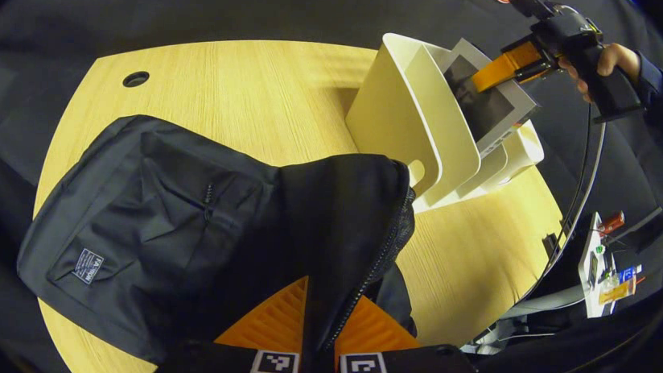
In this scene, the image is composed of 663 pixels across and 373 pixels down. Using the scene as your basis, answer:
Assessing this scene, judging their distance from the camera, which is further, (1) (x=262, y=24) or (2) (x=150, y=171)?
(1) (x=262, y=24)

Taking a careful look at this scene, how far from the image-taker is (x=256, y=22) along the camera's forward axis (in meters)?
0.466

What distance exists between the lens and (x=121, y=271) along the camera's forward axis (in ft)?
0.665

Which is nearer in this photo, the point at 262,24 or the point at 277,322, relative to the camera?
the point at 277,322

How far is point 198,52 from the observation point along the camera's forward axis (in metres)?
0.456

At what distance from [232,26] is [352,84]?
12.99 inches

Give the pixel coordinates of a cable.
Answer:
[569, 234]

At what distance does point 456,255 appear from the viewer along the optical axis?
39.8 centimetres

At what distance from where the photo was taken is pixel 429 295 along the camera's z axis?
0.344 metres

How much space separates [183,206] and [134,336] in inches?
7.45

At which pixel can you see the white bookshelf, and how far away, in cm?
(422, 122), 28.2 cm

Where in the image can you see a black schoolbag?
(150, 234)

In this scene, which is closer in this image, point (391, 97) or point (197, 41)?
point (391, 97)

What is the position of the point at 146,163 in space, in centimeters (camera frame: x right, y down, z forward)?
(-23.7, -3.4, 26.8)

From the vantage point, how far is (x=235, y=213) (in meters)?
0.287

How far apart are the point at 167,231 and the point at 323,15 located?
1.989 feet

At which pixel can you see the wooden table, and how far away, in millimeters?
[254, 89], 443 millimeters

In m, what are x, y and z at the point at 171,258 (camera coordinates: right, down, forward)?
(-0.176, 0.092, 0.236)

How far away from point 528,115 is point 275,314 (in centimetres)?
37.4

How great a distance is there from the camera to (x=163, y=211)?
25.4 cm

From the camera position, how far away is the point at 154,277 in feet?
0.719
